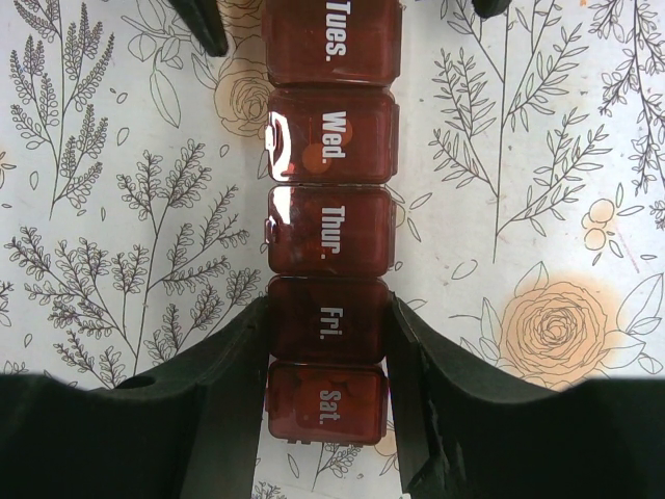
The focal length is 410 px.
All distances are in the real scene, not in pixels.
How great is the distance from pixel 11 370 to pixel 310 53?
16.1cm

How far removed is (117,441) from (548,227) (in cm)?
14.9

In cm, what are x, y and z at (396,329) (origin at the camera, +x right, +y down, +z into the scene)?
(1.9, 2.2, 12.2)

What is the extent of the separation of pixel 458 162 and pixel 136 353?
14.0 centimetres

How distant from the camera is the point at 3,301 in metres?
0.153

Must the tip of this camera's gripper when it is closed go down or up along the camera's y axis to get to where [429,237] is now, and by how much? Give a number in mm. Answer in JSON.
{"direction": "up", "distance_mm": 25}

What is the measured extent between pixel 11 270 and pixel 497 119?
0.187m

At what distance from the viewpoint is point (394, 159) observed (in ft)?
0.414

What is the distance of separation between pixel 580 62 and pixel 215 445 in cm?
16.4

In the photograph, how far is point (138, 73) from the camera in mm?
142

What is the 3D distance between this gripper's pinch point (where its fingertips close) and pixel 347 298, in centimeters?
2.2

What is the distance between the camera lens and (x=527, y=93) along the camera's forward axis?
0.470 ft

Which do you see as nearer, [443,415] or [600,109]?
[443,415]

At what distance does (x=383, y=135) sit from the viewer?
12.2 cm

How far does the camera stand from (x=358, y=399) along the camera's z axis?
0.132 meters

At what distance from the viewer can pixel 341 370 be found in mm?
132

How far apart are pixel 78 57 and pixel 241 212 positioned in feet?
0.256

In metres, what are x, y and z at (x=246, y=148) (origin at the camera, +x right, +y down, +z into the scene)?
(-0.031, -0.038, 0.146)

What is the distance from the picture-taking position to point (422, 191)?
148 millimetres

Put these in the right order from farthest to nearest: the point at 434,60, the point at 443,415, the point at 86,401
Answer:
the point at 434,60
the point at 443,415
the point at 86,401

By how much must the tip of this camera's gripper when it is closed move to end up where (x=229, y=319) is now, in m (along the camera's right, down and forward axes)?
(-0.038, 0.006, 0.005)

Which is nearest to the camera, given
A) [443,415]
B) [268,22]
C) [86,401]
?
[86,401]

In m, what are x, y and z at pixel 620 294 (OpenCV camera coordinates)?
(0.109, 0.015, 0.153)

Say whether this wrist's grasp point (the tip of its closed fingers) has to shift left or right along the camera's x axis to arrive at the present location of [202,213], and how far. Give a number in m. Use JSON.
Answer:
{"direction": "left", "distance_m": 0.046}

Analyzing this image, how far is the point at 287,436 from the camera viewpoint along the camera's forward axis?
5.38 inches

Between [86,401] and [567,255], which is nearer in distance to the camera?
[86,401]

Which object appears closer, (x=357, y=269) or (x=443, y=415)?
(x=443, y=415)
